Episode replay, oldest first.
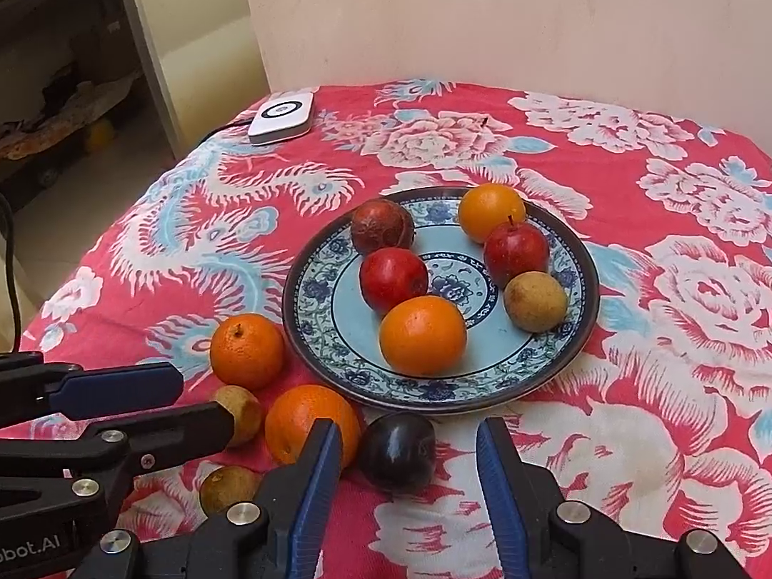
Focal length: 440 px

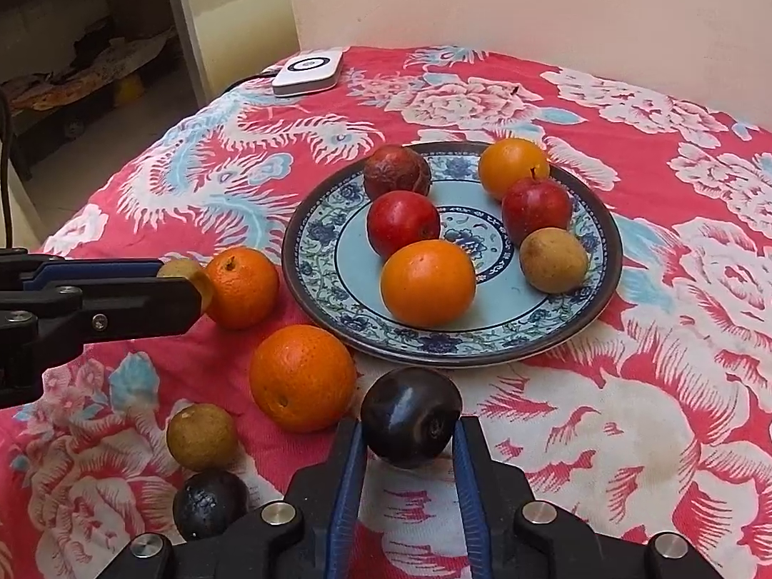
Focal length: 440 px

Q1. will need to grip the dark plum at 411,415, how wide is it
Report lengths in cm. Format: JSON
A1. {"answer_cm": 2.6}

